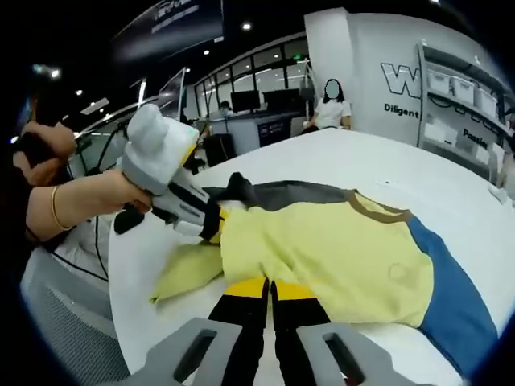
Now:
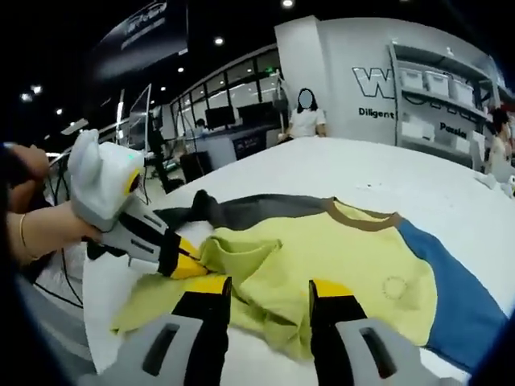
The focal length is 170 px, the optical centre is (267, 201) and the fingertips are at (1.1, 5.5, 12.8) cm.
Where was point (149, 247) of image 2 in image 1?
[195, 212]
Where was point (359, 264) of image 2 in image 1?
[371, 249]
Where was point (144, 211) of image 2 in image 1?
[190, 181]
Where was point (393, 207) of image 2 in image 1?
[406, 205]
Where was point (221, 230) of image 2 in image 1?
[255, 209]
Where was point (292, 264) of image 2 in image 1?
[315, 246]
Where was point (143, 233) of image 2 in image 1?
[190, 200]
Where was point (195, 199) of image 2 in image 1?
[230, 180]
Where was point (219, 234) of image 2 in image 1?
[253, 212]
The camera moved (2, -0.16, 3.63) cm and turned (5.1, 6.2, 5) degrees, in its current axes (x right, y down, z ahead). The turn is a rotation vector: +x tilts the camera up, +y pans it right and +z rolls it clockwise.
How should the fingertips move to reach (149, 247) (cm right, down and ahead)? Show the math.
Same point in image 1: (195, 212)
Lens distortion: too large to triangulate
Depth ≈ 14.2 cm
Right of the camera ≈ -12.3 cm
Down from the camera ≈ 4.8 cm
Offset = (right, down, depth) - fingertips = (-12.3, 4.8, 14.2) - (1.1, 5.5, 12.8) = (-13.4, -0.7, 1.4) cm
Between the fingers? no
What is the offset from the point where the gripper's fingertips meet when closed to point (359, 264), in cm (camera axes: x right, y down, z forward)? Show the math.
Same point in image 1: (371, 249)
Lens distortion: too large to triangulate
Depth ≈ 16.9 cm
Right of the camera ≈ 10.8 cm
Down from the camera ≈ 7.4 cm
Offset = (right, down, depth) - fingertips = (10.8, 7.4, 16.9) - (1.1, 5.5, 12.8) = (9.7, 1.9, 4.1) cm
Between the fingers? no
